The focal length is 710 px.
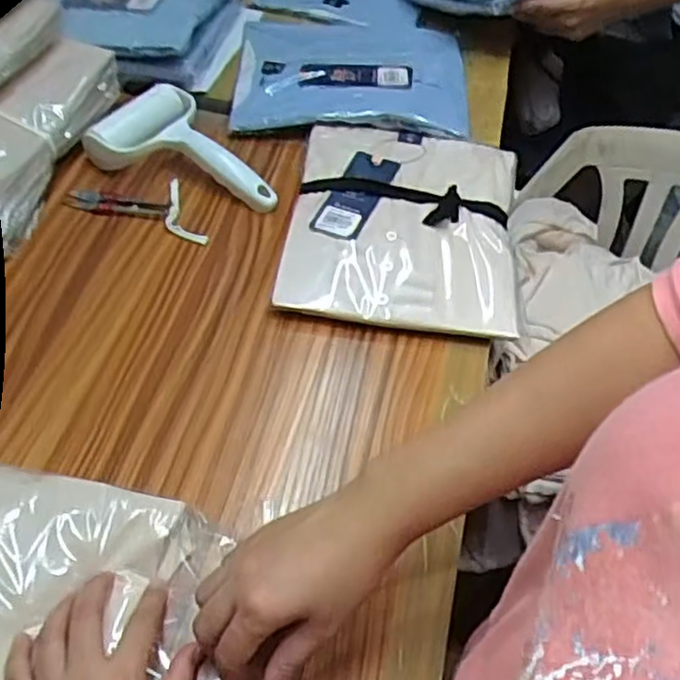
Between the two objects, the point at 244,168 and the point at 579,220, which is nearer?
the point at 244,168

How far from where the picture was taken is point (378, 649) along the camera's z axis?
437mm

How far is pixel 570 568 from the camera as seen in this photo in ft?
0.71

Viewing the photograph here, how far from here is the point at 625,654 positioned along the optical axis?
0.19 metres

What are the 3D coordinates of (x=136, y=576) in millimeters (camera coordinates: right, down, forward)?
(-129, 150, 448)

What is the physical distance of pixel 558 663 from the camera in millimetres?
199

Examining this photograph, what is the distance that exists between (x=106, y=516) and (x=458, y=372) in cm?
29.2

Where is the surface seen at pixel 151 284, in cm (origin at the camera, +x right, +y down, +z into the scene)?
(-16.9, -5.0, 63.6)

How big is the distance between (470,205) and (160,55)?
358 millimetres

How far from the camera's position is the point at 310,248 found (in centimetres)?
62.2

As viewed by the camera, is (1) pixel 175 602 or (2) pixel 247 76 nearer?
(1) pixel 175 602

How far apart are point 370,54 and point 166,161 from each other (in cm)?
27.1

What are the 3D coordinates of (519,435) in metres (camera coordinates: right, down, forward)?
(0.094, 0.050, 0.371)

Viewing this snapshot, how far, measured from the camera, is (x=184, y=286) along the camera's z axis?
2.090ft

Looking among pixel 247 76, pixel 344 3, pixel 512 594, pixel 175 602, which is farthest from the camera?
pixel 344 3

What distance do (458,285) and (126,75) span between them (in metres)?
0.42

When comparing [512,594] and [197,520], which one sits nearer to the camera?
[512,594]

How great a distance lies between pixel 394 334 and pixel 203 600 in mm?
275

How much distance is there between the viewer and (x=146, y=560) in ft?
1.49

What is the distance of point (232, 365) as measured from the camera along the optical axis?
0.57m

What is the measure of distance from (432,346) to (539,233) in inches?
16.56

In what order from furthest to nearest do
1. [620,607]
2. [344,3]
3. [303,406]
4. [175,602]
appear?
[344,3] → [303,406] → [175,602] → [620,607]

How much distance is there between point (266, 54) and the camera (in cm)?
80.9
